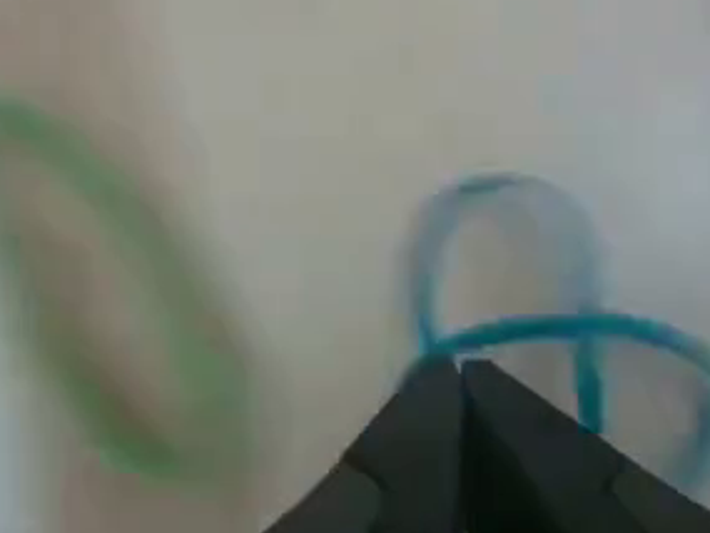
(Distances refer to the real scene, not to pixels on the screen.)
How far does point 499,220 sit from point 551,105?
0.022 m

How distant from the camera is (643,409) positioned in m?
0.127

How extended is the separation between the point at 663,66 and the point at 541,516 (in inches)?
3.58

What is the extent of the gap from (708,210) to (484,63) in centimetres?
4.4

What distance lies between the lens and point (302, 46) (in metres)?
0.143

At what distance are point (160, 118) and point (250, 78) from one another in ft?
0.058

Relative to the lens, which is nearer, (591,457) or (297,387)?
(591,457)

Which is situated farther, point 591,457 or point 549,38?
point 549,38

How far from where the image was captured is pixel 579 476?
0.071 meters

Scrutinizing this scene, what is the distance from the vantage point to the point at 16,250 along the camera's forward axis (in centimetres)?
15.0

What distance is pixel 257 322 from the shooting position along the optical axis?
141mm

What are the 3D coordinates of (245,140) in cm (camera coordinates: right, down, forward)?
(-1.9, -2.2, 14.3)

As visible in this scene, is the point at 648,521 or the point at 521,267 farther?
the point at 521,267

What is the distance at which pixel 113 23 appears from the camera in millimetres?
149

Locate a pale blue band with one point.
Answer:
(541, 325)

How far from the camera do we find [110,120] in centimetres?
14.8

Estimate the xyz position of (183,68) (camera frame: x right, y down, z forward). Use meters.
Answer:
(-0.031, -0.036, 0.146)

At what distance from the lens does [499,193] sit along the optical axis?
0.439ft
